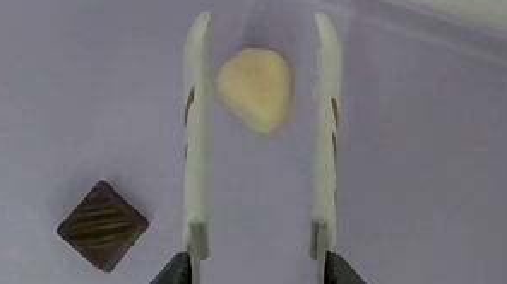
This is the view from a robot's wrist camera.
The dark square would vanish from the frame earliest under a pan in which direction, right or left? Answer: right
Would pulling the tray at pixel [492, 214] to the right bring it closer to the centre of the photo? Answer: no
